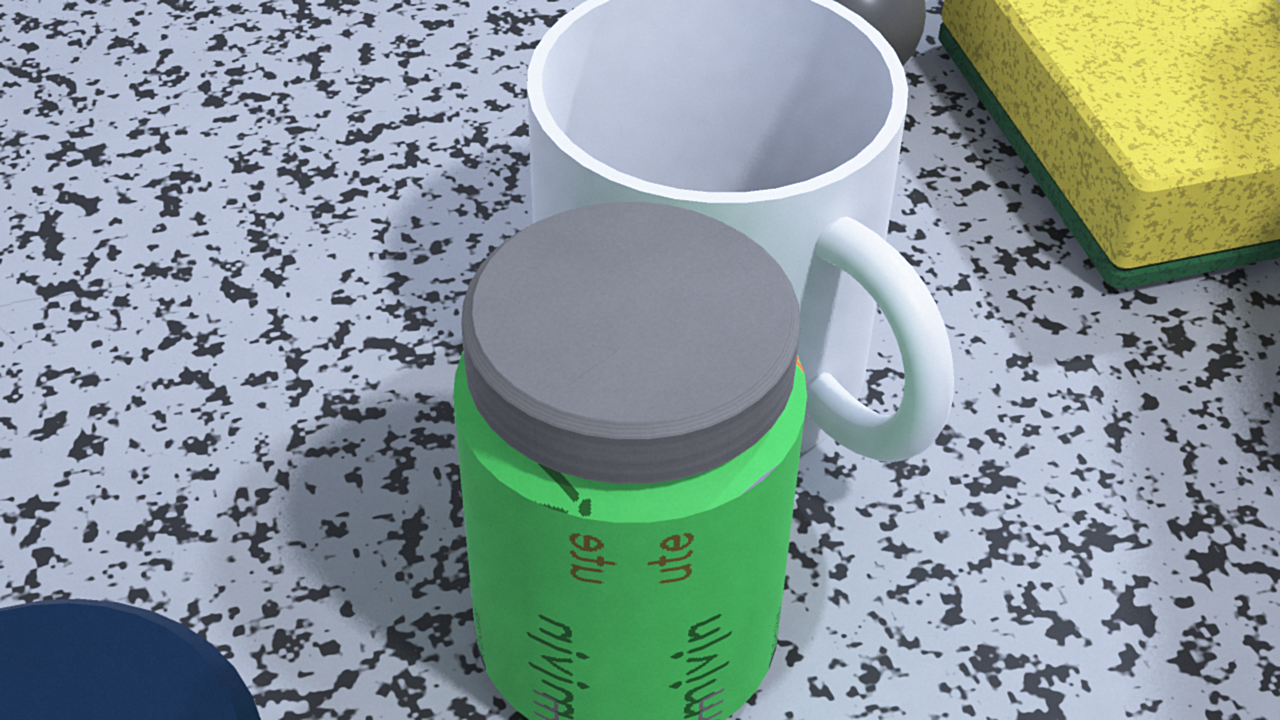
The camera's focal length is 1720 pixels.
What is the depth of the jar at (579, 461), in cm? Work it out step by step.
True size: about 5.9 cm
Edges: (459, 461), (798, 461)
Size in pixels = 798 - 459 = 339 px
Distance from the camera = focal length * true size / size in pixels = 1720 * 5.9 / 339 = 29.9 cm
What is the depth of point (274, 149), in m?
0.474
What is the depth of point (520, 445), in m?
0.286
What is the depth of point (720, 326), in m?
0.290
